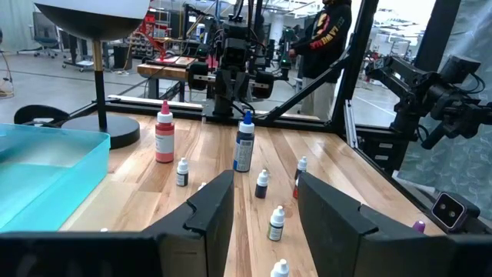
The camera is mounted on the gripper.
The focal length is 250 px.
Where along the depth axis is the small bottle near column 277, row 218, counting from the camera?
about 31.9 centimetres
The small bottle near column 277, row 218 relative to the end effector axis, up/down, as seen from the wrist camera?
down 14.7 centimetres
In image terms, is the small bottle near column 277, row 218 left of the end effector?
no
